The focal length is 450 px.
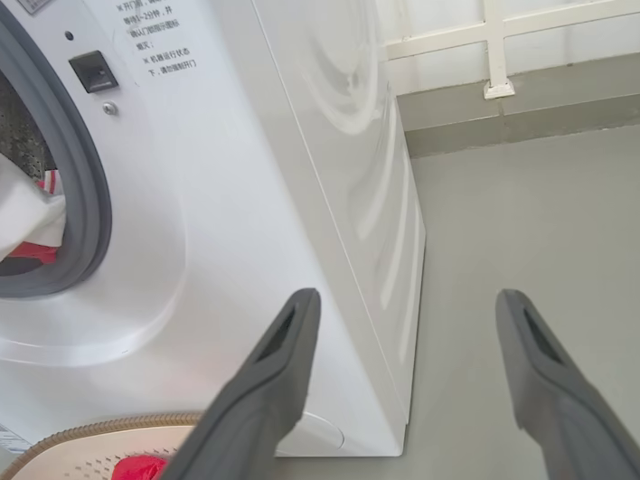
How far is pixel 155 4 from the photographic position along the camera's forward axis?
0.248 meters

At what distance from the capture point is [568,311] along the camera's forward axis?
0.603 metres

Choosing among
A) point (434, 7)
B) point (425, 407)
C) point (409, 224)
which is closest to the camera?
point (425, 407)

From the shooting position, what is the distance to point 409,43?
1165mm

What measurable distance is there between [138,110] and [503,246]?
64.4cm

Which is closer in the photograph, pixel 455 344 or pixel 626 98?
pixel 455 344

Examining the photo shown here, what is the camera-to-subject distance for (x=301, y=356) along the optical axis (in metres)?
0.091

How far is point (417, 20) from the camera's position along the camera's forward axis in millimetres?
1155

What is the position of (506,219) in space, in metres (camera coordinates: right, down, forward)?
(0.362, -0.042, 0.828)

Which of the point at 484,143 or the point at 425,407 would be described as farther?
the point at 484,143

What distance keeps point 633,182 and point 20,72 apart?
0.930 meters

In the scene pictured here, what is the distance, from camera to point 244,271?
35.3cm

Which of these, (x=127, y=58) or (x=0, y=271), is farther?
(x=0, y=271)

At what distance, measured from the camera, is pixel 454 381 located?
0.579 metres

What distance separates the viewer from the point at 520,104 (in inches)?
41.70

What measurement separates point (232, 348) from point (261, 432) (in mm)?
358

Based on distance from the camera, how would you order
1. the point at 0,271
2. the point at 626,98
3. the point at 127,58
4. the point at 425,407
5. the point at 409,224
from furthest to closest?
the point at 626,98 > the point at 409,224 > the point at 425,407 > the point at 0,271 > the point at 127,58

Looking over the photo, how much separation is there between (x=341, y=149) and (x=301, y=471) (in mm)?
402

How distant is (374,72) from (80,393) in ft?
1.704

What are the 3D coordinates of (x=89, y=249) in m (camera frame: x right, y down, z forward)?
(-0.191, 0.009, 0.405)

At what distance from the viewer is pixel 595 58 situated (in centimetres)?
114.7

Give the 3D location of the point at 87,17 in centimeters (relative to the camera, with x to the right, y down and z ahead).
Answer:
(-13.2, -12.7, 28.2)
